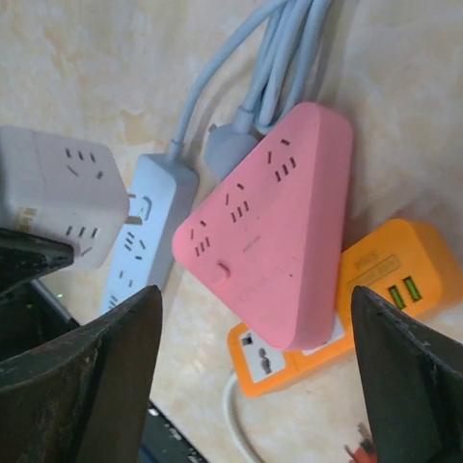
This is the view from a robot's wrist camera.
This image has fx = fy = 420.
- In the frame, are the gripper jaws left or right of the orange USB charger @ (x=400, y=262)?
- Left
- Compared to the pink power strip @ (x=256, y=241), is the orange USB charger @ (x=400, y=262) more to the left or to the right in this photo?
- Right
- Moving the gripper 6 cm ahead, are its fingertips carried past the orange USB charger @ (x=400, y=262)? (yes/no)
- Yes
